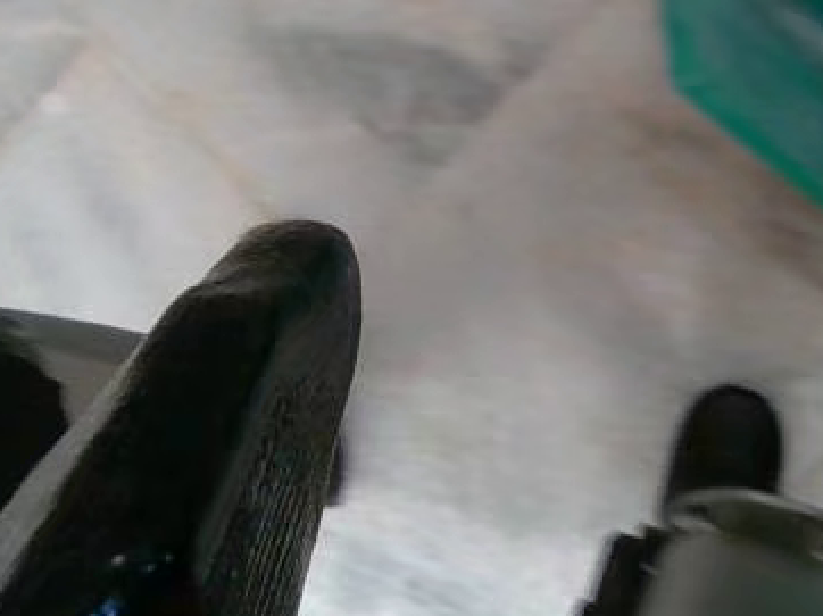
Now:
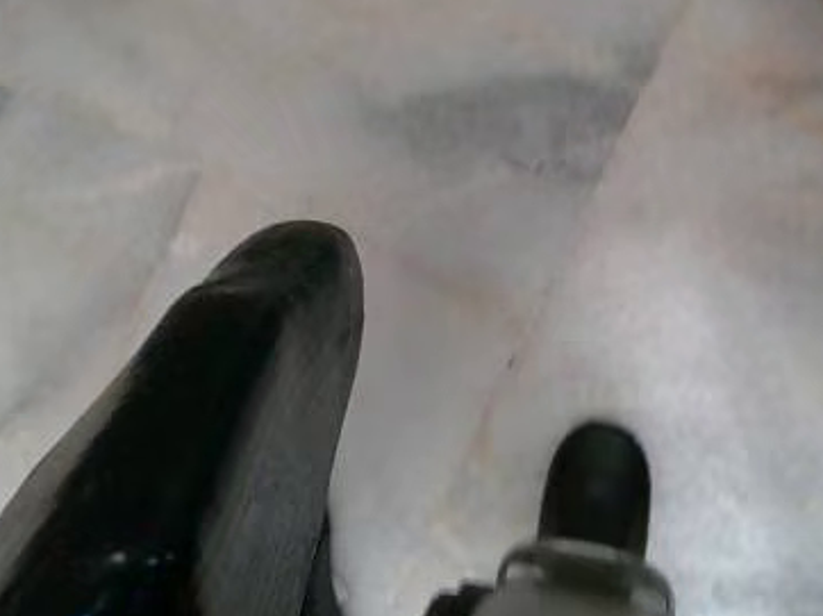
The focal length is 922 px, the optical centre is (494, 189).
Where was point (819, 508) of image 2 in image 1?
[533, 544]
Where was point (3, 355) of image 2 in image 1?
out of view
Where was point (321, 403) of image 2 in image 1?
on the gripper
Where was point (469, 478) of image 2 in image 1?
hidden
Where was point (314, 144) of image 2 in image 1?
[195, 45]
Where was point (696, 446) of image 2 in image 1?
[441, 448]
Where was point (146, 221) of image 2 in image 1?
[26, 71]
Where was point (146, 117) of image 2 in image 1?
out of view
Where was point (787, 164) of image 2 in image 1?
[627, 208]
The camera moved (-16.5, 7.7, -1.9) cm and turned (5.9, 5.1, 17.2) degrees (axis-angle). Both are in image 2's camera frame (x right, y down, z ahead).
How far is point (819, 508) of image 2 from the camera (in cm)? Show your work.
In image 1: (533, 544)
Lens distortion: small
Without the rotation = (533, 544) rotated by (-5.9, -5.1, -17.2) degrees = (574, 638)
Parallax in x = 574 - 819 = -245 px
Pixels from centre = 574 - 494 = 80 px
Depth = (focal length · move right - pixels from centre · move ahead) / parallax = (922 · (-16.5) - 80 · (-1.9)) / (-245) = (-15213 - (-152)) / (-245) = -15061 / (-245) = 61.5 cm
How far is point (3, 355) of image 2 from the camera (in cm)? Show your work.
In image 1: out of view, so can't triangulate
Depth ≈ 70.0 cm
